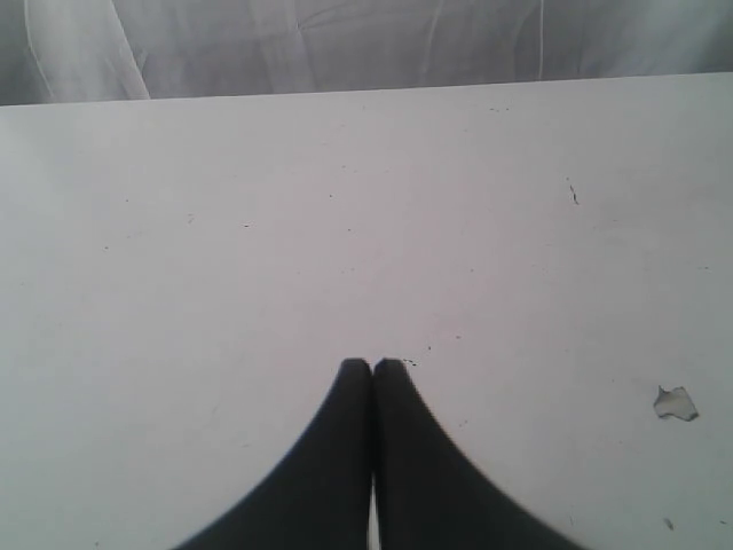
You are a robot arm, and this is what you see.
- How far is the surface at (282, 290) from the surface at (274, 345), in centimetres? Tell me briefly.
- Between the surface at (282, 290) and the surface at (274, 345), the distance is 5.3 cm.
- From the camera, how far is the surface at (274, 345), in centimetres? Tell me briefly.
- Along the camera's viewing axis, the surface at (274, 345) is 35.5 cm out.
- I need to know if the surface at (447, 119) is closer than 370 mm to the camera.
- no
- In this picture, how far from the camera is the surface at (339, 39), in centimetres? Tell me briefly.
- The depth of the surface at (339, 39) is 69.4 cm.
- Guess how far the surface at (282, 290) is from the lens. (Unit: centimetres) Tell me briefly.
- Looking through the camera, the surface at (282, 290) is about 39.9 cm away.
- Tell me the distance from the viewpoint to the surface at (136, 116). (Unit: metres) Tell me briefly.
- The range from the camera to the surface at (136, 116) is 0.686 m.
